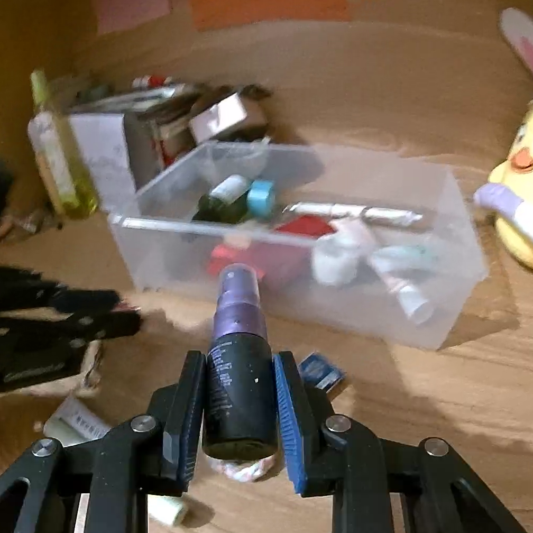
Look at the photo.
the purple bottle width (real) = 23 mm.
